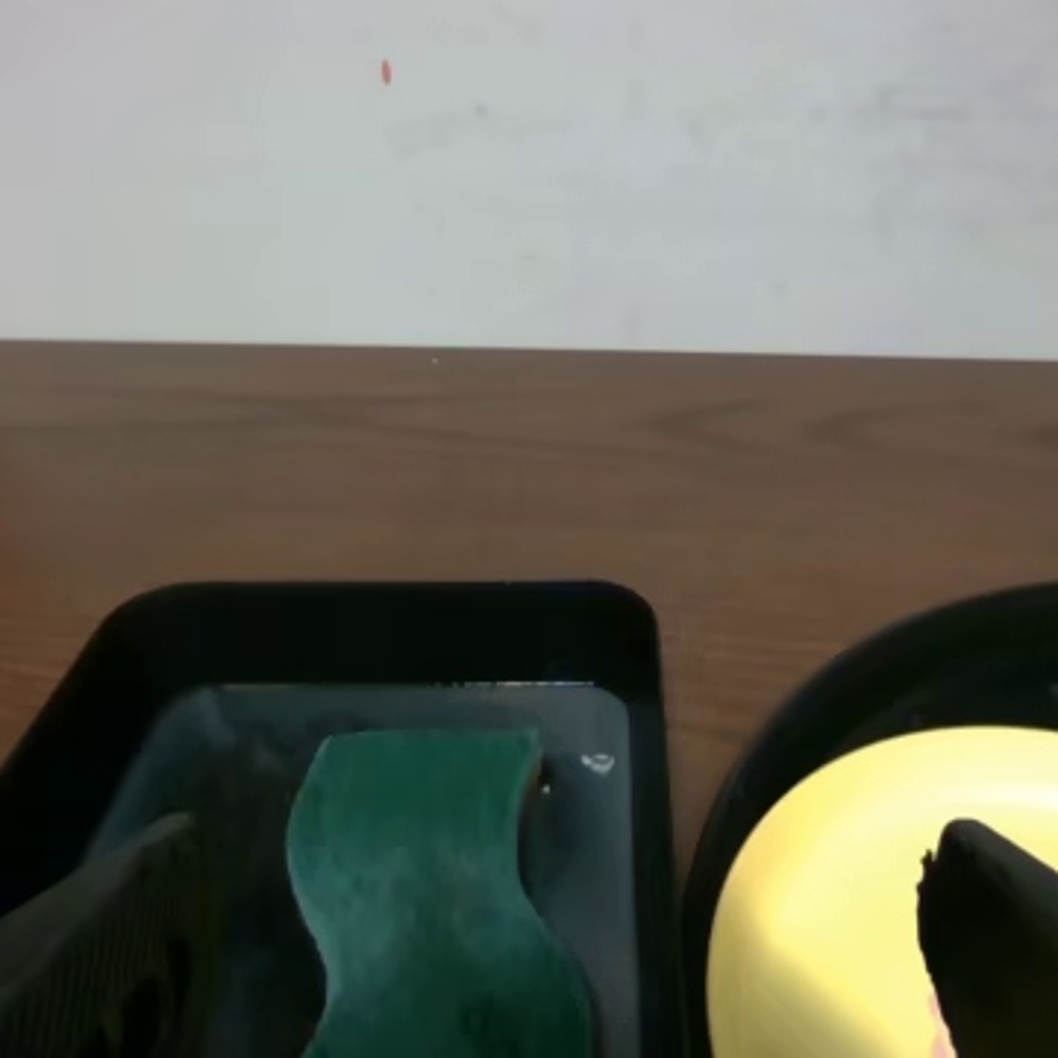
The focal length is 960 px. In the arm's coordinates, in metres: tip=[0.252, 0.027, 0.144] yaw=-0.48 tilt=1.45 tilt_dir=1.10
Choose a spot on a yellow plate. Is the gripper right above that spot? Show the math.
Yellow plate: pixel (859, 865)
Going straight down, the gripper lands: below the image
Error right in the image ≈ 0.078 m
Error up in the image ≈ 0.112 m
Image right, in the arm's axes = (cos(yaw), sin(yaw)) = (cos(-0.48), sin(-0.48)) = (0.887, -0.462)
Image up, in the arm's axes = (-sin(yaw), cos(yaw)) = (0.462, 0.887)
Move = error right × image right + error up × image up = 0.078 × (0.887, -0.462) + 0.112 × (0.462, 0.887) = (0.121, 0.063) m
Goal = tip + move = (0.252, 0.027) + (0.121, 0.063) = (0.373, 0.090) m
Distance to move = √(0.121² + 0.063²) = 0.136 m
Lined up (within 0.02 m)? 0.136 ≥ 0.02, so no
